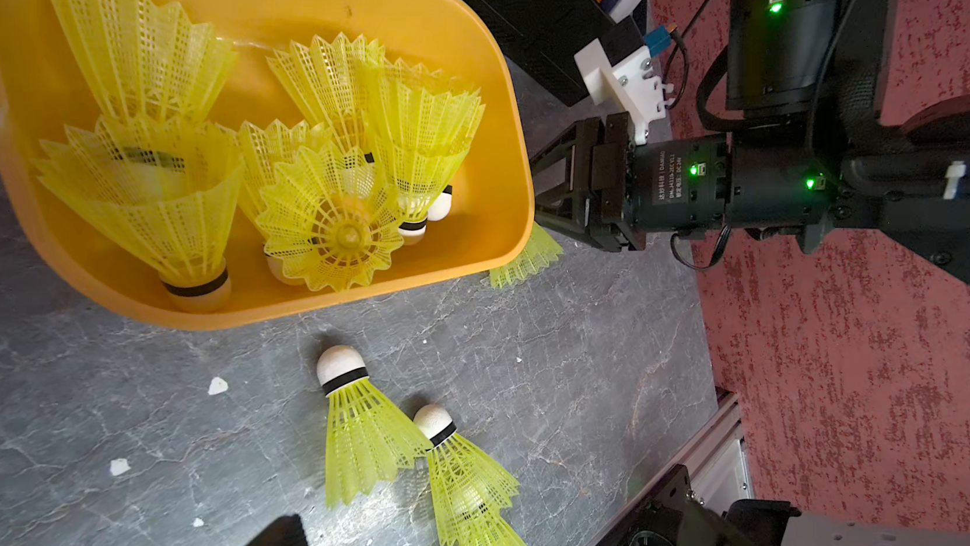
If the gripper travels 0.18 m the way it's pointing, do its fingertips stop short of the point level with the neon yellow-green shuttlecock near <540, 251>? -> yep
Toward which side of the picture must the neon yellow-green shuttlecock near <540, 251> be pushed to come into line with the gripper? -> left
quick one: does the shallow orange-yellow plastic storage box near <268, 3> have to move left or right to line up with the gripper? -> right
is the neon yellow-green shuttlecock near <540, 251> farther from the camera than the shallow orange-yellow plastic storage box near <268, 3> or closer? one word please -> farther
